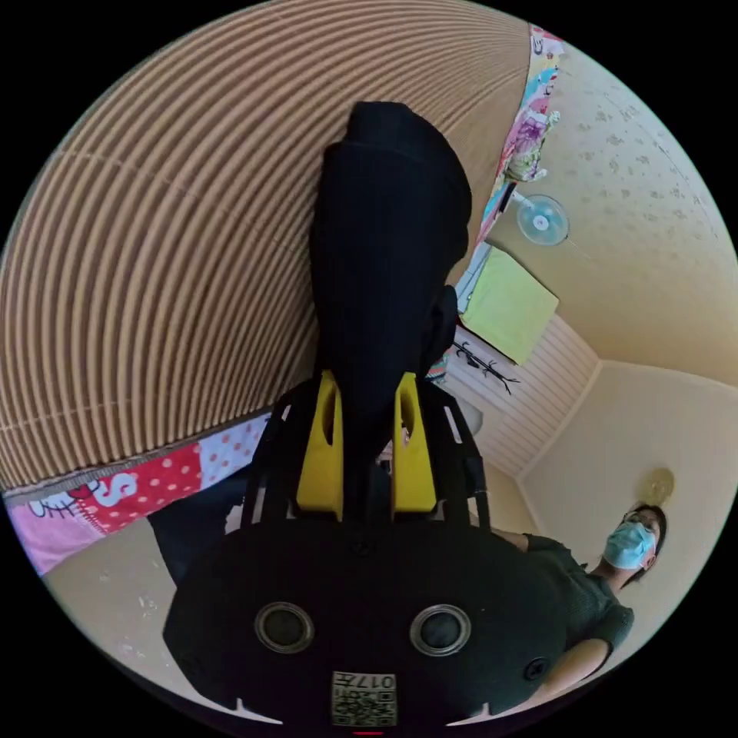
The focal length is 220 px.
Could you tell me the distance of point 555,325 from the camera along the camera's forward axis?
2.02m

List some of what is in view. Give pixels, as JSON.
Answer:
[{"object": "fan", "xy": [541, 219]}, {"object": "black pants", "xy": [384, 231]}, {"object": "brown ribbed mat", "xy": [153, 231]}, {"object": "masked person", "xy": [615, 569]}]

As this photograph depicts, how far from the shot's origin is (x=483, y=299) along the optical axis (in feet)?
6.62

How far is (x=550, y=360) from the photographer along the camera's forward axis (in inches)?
83.48

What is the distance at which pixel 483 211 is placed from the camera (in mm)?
705

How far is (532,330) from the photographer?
6.554ft

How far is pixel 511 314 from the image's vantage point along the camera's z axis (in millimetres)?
2012

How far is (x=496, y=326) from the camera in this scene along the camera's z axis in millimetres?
2081

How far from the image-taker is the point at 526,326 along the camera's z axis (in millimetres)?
2006
